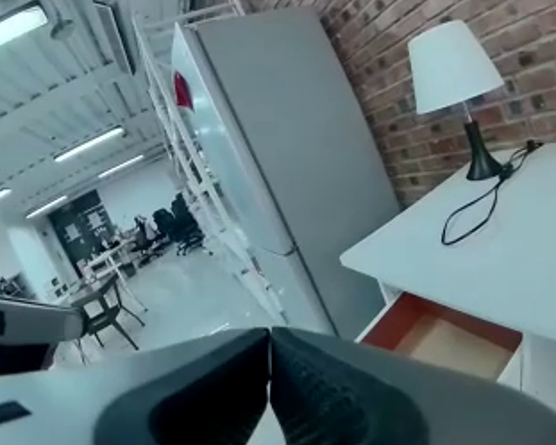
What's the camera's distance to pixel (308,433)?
approx. 7.8 centimeters
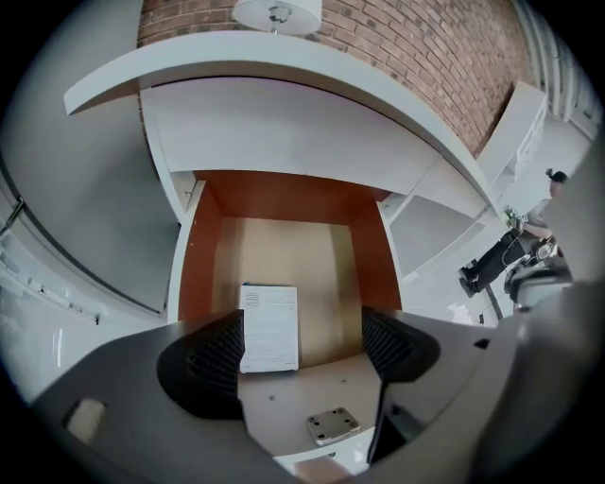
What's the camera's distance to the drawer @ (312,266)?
approx. 27.0 centimeters
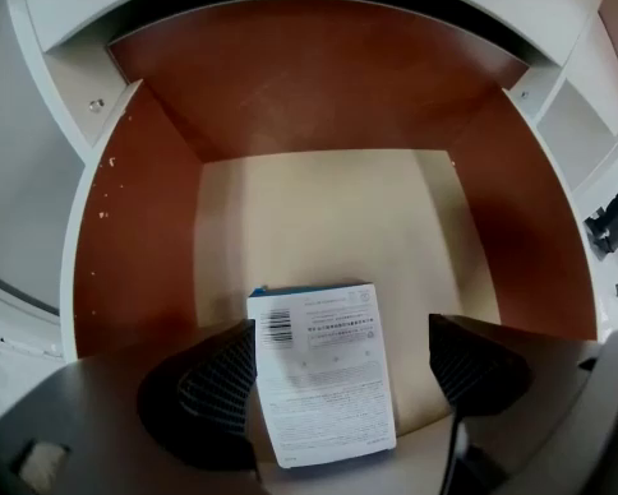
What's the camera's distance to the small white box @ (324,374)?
approx. 13.6 centimeters
